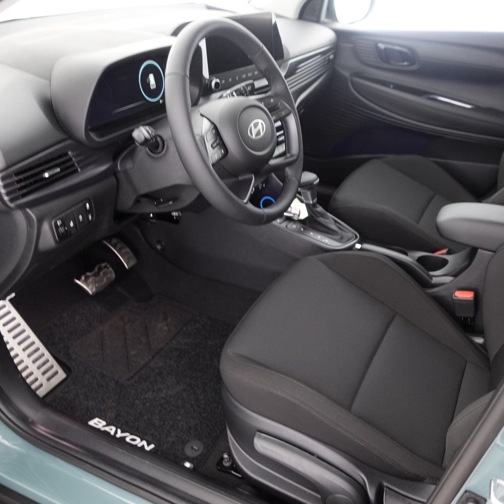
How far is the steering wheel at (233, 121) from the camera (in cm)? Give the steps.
Edge pixels: (204, 19), (260, 225)
Physical size ~ 39.1 cm
Apparent size = sqrt((260 - 204)**2 + (225 - 19)**2) = 213 px
Focal length ~ 500 px
Distance = focal length * physical size / apparent size = 500 * 39.1 / 213 = 91.8 cm
